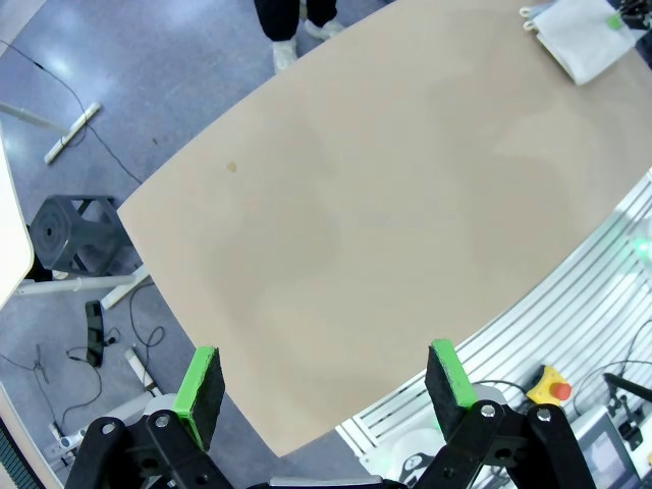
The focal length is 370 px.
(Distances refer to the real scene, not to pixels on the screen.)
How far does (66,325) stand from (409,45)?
2.13 metres

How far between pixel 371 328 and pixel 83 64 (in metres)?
2.38

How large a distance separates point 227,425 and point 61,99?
2174 millimetres

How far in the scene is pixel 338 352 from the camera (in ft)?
2.05

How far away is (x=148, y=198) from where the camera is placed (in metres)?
0.68

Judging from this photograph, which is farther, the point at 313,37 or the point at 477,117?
the point at 313,37

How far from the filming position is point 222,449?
1580mm

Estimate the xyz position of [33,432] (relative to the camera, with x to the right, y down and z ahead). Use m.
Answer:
(-2.083, 1.287, 1.793)

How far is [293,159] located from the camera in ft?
2.12

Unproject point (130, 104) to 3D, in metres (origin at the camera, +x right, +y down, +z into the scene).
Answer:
(-1.050, -0.793, 1.693)

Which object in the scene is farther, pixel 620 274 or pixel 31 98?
pixel 31 98

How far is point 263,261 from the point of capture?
648mm

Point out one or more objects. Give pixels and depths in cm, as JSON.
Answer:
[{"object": "towels", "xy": [586, 35], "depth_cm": 47.8}]

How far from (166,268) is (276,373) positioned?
0.29 m

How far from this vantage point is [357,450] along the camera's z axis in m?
0.76

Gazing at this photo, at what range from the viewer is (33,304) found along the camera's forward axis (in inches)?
69.51

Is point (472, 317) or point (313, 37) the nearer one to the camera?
point (472, 317)

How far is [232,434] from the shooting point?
5.163 feet
